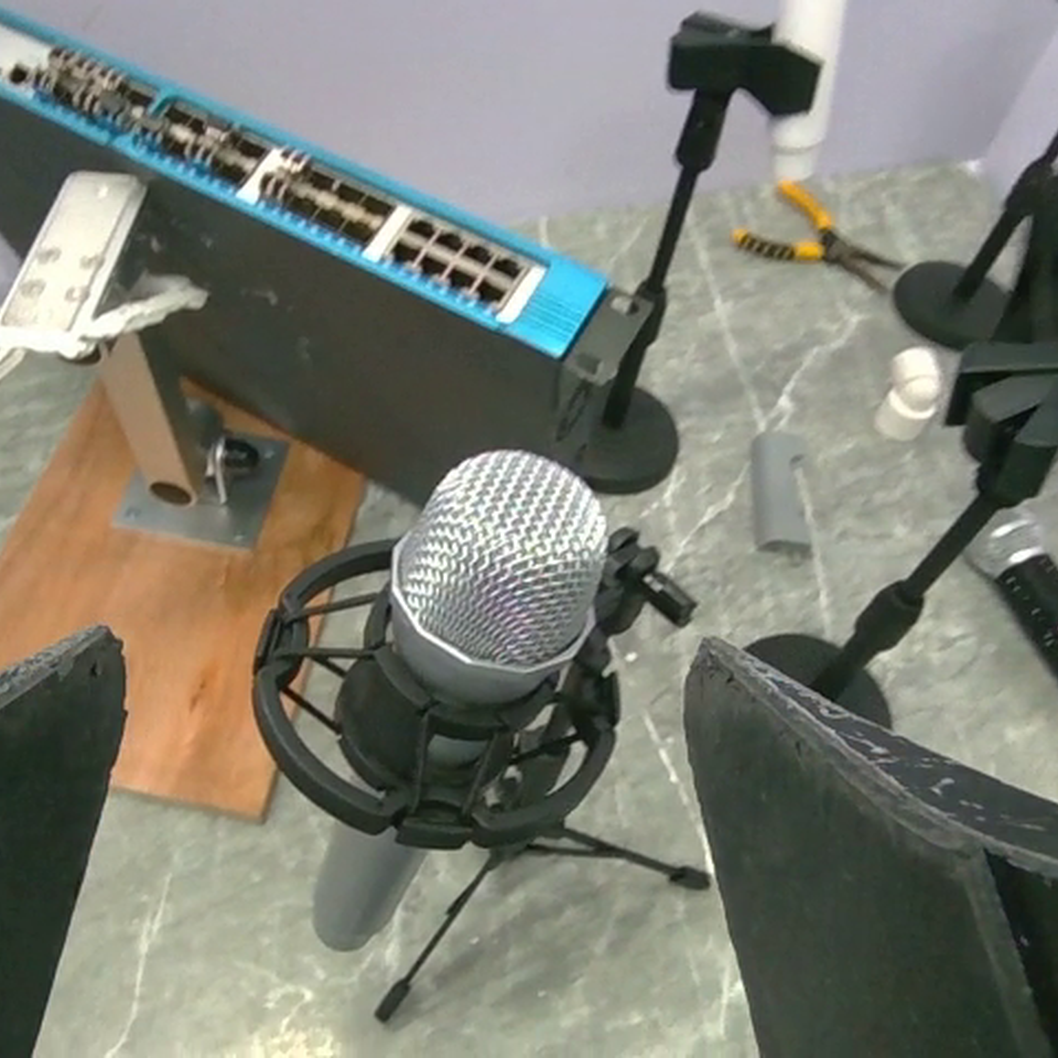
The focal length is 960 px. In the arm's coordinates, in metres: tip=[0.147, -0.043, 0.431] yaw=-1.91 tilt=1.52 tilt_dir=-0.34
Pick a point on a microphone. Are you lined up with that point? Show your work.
Microphone: at (497, 563)
Going straight down, the gripper lands at: (384, 836)
Error right in the image ≈ 0.020 m
Error up in the image ≈ 0.042 m
Image right, in the arm's axes = (cos(yaw), sin(yaw)) = (cos(-1.91), sin(-1.91)) = (-0.333, -0.943)
Image up, in the arm's axes = (-sin(yaw), cos(yaw)) = (0.943, -0.333)
Move = error right * image right + error up * image up = 0.020 * (-0.333, -0.943) + 0.042 * (0.943, -0.333) = (0.033, -0.033) m
Target = tip + move = (0.147, -0.043) + (0.033, -0.033) = (0.180, -0.076) m
Distance to move = sqrt(0.033^2 + (-0.033)^2) = 0.047 m
Lined up (within 0.02 m)? 0.047 >= 0.02, so no
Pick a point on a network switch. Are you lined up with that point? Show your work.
Network switch: at (239, 188)
Going straight down, the gripper lands at: (384, 836)
Error right in the image ≈ -0.079 m
Error up in the image ≈ 0.301 m
Image right, in the arm's axes = (cos(yaw), sin(yaw)) = (cos(-1.91), sin(-1.91)) = (-0.333, -0.943)
Image up, in the arm's axes = (-sin(yaw), cos(yaw)) = (0.943, -0.333)
Move = error right * image right + error up * image up = -0.079 * (-0.333, -0.943) + 0.301 * (0.943, -0.333) = (0.310, -0.026) m
Target = tip + move = (0.147, -0.043) + (0.310, -0.026) = (0.457, -0.069) m
Distance to move = sqrt(0.310^2 + (-0.026)^2) = 0.311 m
Lined up (within 0.02 m)? 0.311 >= 0.02, so no
